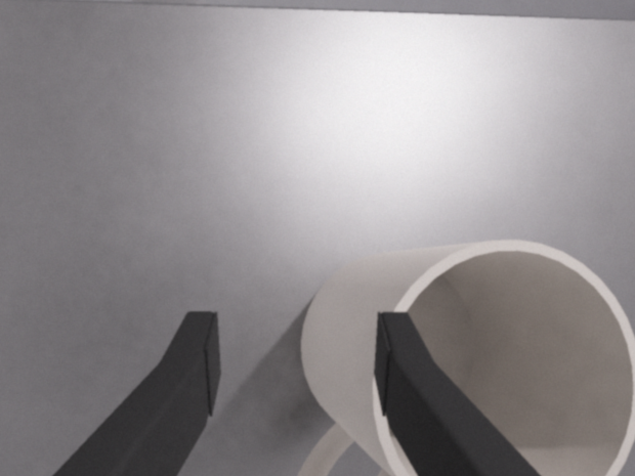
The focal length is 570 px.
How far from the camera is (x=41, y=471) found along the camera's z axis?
22.1cm

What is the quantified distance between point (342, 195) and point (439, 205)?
1.82 inches

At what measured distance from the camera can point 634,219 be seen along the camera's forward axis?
0.288 meters

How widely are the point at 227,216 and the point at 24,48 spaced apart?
0.106 meters

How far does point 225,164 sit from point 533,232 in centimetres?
14.7

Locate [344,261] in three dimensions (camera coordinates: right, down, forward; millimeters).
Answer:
(12, 10, 253)

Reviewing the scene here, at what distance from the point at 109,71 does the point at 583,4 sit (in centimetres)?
141.3

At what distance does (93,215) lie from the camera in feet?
0.759

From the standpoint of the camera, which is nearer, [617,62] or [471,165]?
[471,165]

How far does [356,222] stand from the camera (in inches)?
10.07

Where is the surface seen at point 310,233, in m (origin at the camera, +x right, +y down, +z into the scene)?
(-0.003, -0.002, 0.251)

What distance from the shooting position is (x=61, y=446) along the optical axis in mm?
223

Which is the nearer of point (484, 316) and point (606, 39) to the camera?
point (484, 316)

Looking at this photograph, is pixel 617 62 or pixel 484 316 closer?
pixel 484 316

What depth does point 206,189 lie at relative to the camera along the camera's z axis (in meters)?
0.242

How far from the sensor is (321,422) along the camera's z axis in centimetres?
24.7

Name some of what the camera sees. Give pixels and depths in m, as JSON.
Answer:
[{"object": "mug", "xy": [493, 345], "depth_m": 0.245}]

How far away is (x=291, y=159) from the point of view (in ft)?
0.823
